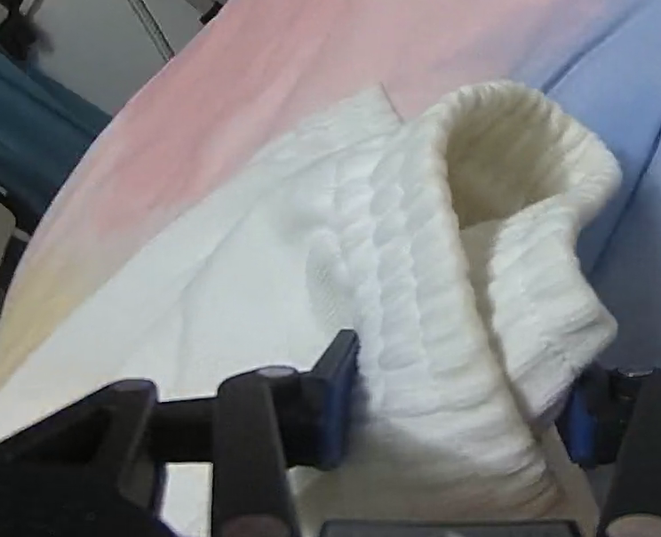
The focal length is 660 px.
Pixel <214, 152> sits 49.3 cm from the camera.
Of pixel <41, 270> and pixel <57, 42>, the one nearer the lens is pixel <41, 270>.
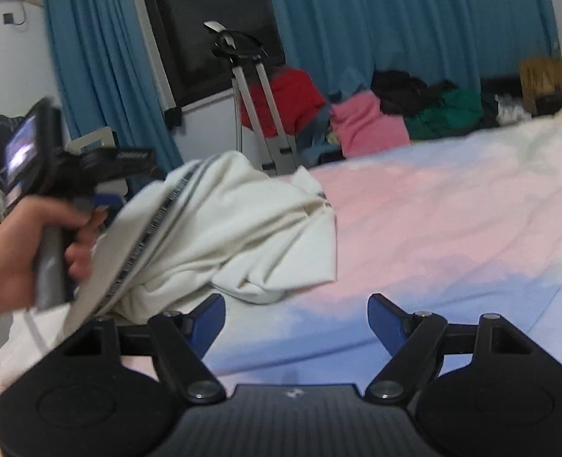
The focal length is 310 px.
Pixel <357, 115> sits 131.7 cm from the camera.
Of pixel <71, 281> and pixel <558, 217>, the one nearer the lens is pixel <71, 281>.
